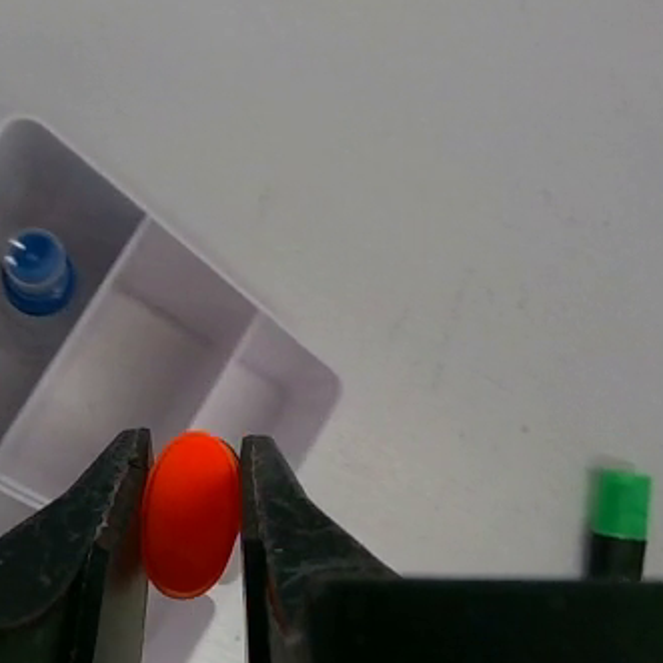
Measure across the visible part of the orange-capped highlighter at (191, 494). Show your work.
Actual size ≈ 2.7 cm
Endpoints: (191, 431), (191, 597)
Size in pixels = 597 - 431 = 166 px
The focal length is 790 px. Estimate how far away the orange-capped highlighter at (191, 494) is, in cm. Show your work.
Distance from the camera = focal length · actual size / size in pixels = 790 · 2.7 / 166 = 12.8 cm
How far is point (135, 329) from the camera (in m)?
0.359
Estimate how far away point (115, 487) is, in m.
0.112
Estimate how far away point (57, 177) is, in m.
0.251
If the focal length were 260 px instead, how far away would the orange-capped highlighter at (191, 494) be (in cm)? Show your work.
Distance from the camera = focal length · actual size / size in pixels = 260 · 2.7 / 166 = 4.2 cm
